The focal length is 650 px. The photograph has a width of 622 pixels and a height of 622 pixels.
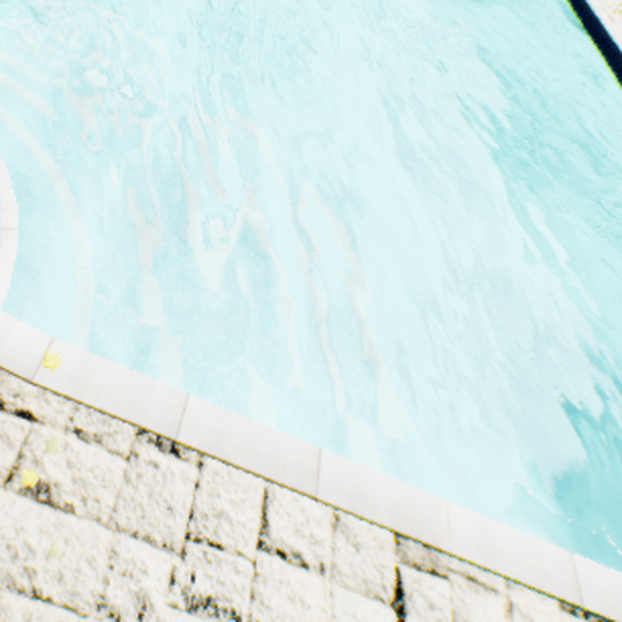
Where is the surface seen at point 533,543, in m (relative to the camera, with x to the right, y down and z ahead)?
(1.25, 1.31, 4.48)

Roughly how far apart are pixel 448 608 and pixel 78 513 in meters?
2.03

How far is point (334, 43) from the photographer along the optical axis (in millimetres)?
14106

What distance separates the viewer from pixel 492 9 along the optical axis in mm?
19440

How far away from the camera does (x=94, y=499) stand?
10.8ft

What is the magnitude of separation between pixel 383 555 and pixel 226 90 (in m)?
8.41

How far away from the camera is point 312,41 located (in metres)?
13.6

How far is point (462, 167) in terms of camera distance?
41.3 feet

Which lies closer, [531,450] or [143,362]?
[143,362]

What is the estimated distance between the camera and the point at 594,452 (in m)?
8.75

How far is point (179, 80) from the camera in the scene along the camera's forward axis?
32.8 feet

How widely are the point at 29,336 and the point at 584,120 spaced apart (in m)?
12.8

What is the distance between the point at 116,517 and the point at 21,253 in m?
2.09

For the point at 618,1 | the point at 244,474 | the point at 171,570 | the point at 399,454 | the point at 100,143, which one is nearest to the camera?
the point at 171,570

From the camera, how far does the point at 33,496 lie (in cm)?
315

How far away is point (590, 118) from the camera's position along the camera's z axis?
13.4 metres

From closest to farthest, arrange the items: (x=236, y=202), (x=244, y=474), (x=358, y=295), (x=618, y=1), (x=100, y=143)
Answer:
(x=244, y=474), (x=100, y=143), (x=236, y=202), (x=358, y=295), (x=618, y=1)

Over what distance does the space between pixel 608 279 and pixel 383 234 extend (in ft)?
13.4

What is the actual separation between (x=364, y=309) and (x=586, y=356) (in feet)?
11.7

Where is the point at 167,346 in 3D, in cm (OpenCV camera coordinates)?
(-112, 26, 502)

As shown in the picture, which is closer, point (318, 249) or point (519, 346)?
point (318, 249)

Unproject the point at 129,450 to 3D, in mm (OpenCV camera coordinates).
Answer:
(-984, 721, 3526)

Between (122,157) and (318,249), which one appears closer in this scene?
(122,157)
